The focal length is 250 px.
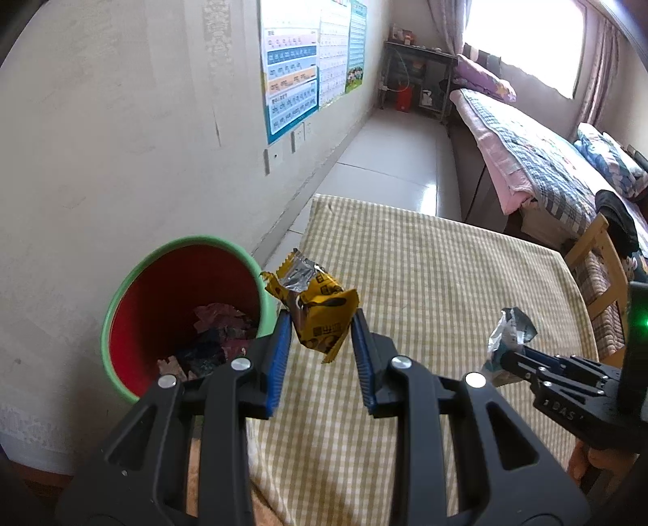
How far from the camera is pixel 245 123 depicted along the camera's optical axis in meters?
0.546

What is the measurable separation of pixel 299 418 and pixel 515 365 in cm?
21.1

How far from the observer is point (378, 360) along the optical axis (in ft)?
0.268

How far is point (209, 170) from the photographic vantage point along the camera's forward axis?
492mm

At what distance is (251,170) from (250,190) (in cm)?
6.1

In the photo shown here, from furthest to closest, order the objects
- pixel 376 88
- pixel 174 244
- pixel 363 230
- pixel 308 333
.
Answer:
pixel 376 88 > pixel 363 230 > pixel 174 244 > pixel 308 333

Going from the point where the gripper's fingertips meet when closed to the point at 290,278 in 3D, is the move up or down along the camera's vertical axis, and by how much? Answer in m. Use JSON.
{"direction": "up", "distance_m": 0.022}

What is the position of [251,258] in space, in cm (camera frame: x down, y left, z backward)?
(0.5, 8.8, -30.1)

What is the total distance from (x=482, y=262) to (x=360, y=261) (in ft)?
0.682

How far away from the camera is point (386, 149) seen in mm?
1511

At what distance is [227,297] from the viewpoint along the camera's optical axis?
0.411 meters

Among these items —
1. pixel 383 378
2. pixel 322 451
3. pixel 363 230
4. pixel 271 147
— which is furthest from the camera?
pixel 271 147

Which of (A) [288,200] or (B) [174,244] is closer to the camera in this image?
(B) [174,244]

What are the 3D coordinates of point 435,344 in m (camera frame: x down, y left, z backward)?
(0.108, -0.136, -0.266)

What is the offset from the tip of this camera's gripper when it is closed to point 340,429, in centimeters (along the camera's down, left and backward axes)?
(14.1, -1.9, -7.5)

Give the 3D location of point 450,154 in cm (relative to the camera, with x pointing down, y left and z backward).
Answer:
(-73.8, -94.0, -156.2)

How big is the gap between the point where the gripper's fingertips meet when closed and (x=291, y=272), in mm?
32

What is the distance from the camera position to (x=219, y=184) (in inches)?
21.38

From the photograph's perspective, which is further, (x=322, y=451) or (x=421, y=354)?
(x=421, y=354)

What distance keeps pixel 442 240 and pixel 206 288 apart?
39.7 centimetres

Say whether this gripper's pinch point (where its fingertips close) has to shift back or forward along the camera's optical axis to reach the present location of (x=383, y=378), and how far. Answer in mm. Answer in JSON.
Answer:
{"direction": "back", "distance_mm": 56}

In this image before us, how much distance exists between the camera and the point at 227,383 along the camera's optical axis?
0.223 ft

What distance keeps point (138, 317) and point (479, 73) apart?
2.570 meters

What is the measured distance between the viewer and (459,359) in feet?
0.825

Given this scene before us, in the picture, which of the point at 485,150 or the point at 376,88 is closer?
the point at 485,150

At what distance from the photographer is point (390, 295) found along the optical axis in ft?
1.016

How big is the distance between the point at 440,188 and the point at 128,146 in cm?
139.3
